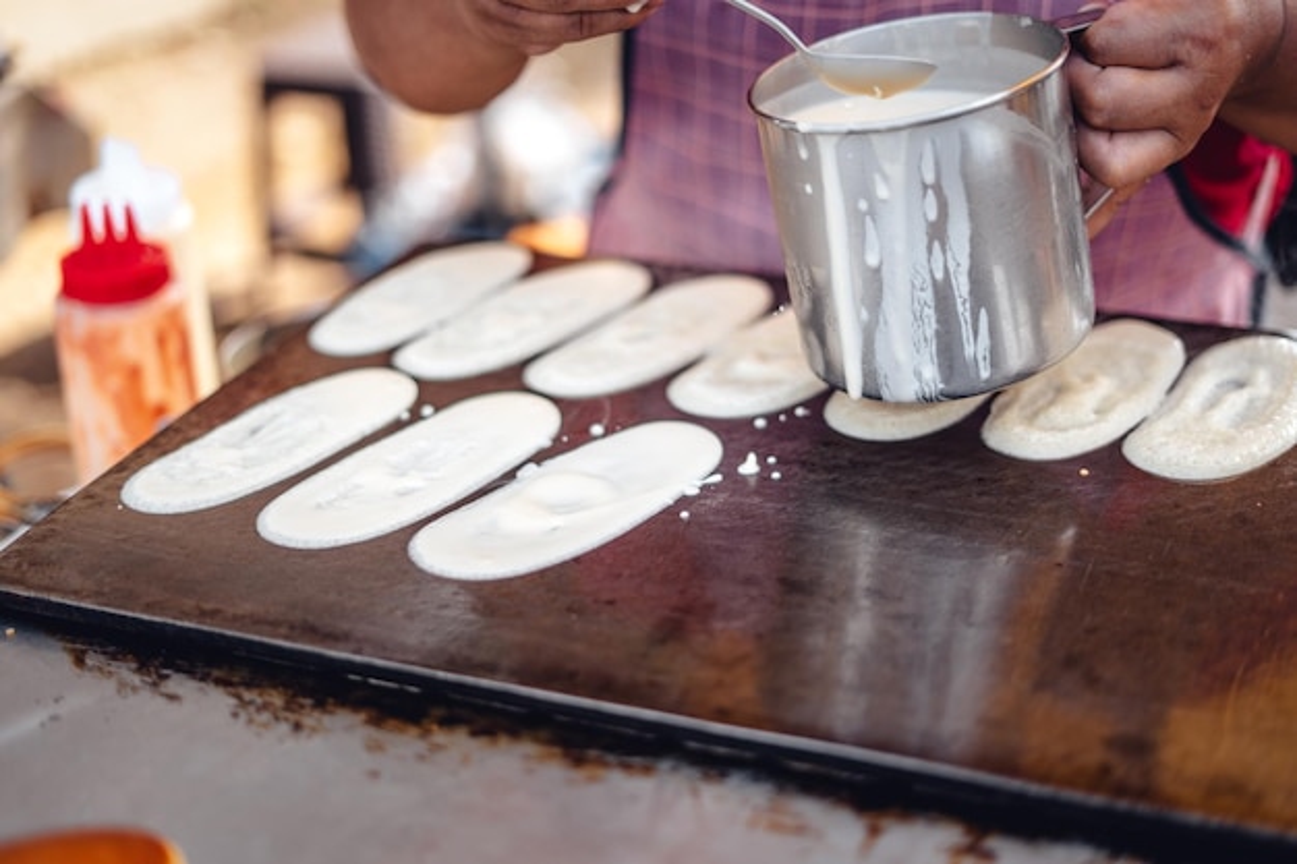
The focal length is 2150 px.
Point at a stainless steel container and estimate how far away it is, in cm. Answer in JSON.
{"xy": [933, 212], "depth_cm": 63.8}
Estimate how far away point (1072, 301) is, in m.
0.676
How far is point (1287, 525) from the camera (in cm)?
66.4
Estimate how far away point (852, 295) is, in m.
0.659
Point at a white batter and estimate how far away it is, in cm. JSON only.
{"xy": [568, 504], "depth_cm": 70.4}
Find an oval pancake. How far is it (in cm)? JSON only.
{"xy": [1086, 394], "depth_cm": 74.2}
